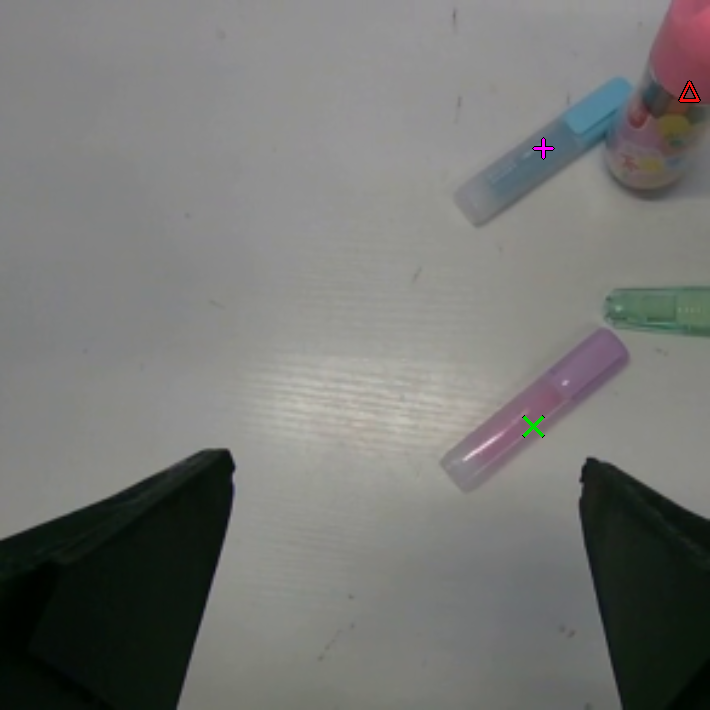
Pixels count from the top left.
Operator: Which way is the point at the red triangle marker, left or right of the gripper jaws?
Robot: right
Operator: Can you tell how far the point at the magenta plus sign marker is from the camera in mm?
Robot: 357mm
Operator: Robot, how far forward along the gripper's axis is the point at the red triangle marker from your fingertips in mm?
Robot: 187mm
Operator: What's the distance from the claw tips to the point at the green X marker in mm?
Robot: 204mm
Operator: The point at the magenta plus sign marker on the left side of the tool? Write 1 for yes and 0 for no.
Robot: 0
